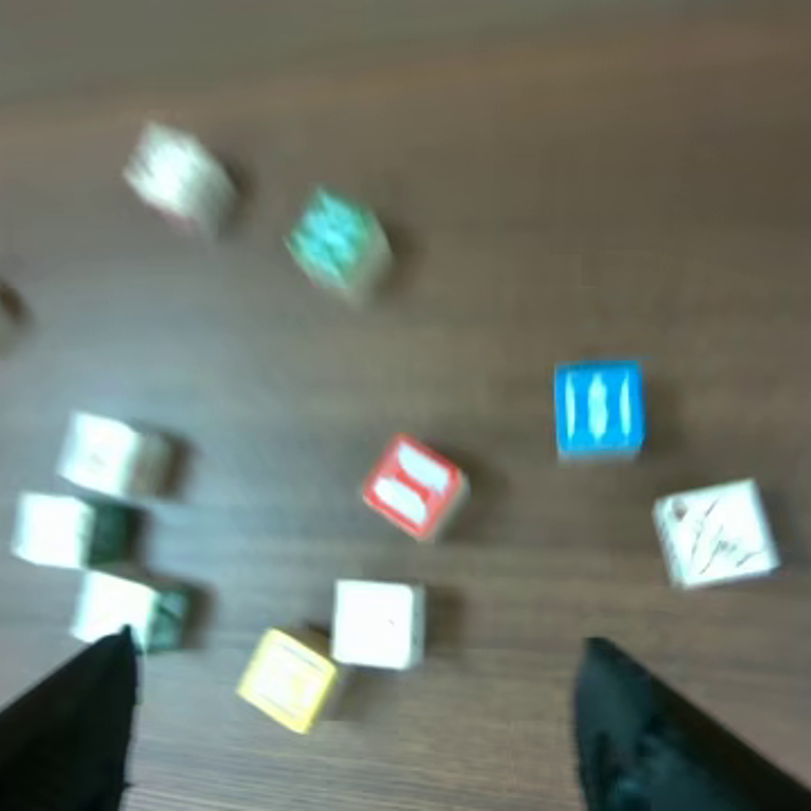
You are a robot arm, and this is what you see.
<question>Which way, right or left in the camera's view, would the yellow cube near (289, 679) move if kicked on the side turned away from the airplane cube near (710, 519)?</question>
<answer>Right.</answer>
<question>Rotating the image by a half turn, which half holds the airplane cube near (710, 519), left or right?</question>
<answer>Left.</answer>
<question>Which is nearer to bumping into the bottom border of the picture: the yellow cube near (289, 679) or the airplane cube near (710, 519)?</question>
<answer>The yellow cube.</answer>
<question>Hooking the blue-framed cube near (600, 384) and towing it rightward across the picture would take it which way, toward the centre or away from the centre?</question>
<answer>Away from the centre.</answer>
<question>Does a tool sliding straight from the blue-framed cube near (600, 384) to the yellow cube near (289, 679) move toward the image's right edge?</question>
<answer>No.</answer>
